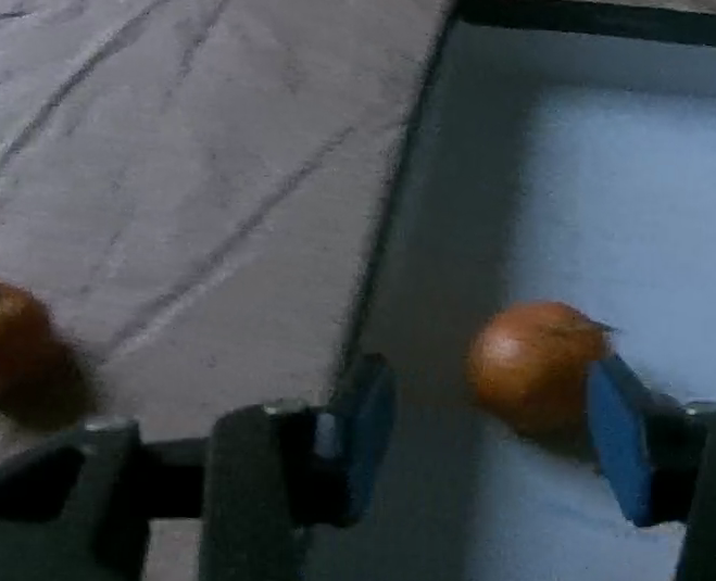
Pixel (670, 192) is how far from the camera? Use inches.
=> Around 11.3 inches.
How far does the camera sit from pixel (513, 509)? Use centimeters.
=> It's about 21.5 centimeters away.
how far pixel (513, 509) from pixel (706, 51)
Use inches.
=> Roughly 8.4 inches in a straight line.
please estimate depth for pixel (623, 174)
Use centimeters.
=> 29.7 centimeters.
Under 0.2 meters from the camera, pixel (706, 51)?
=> No
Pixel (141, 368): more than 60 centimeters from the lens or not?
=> No
